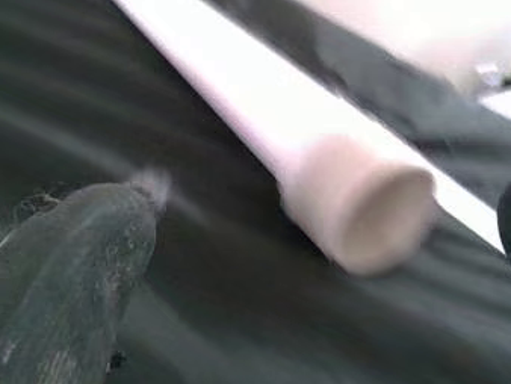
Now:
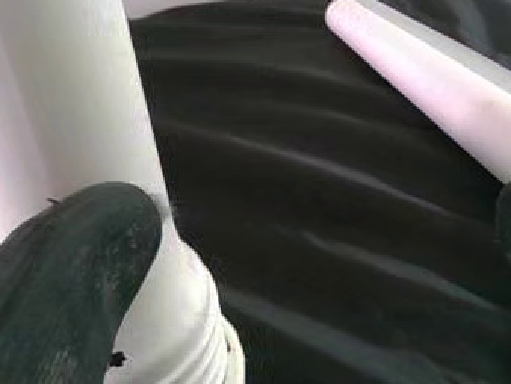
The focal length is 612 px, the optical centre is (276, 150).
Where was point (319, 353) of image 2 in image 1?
out of view
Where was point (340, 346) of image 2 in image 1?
[14, 120]
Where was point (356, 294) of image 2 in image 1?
[36, 97]
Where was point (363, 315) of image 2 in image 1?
[38, 108]
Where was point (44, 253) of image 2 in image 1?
on the gripper
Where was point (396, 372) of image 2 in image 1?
[51, 134]
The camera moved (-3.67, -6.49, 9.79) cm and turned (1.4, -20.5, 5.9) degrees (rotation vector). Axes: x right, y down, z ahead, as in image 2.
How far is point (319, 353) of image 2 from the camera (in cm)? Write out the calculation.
Same point in image 1: out of view, so can't triangulate
Depth ≈ 20.2 cm
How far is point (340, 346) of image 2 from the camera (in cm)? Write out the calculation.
Same point in image 1: (14, 120)
Lens distortion: small
Without the rotation = (14, 120) rotated by (-1.4, 20.5, -5.9) degrees = (246, 151)
Shift in y = 151 − 346 = -195 px
Pixels from centre = 151 − 150 = 1 px
Depth = (focal length × move down − pixels from centre × move ahead) ÷ shift = (612 × (-6.49) − 1 × 9.79) ÷ (-195) = (-3971.88 − 9.79) ÷ (-195) = -3981.67 ÷ (-195) = 20.4 cm
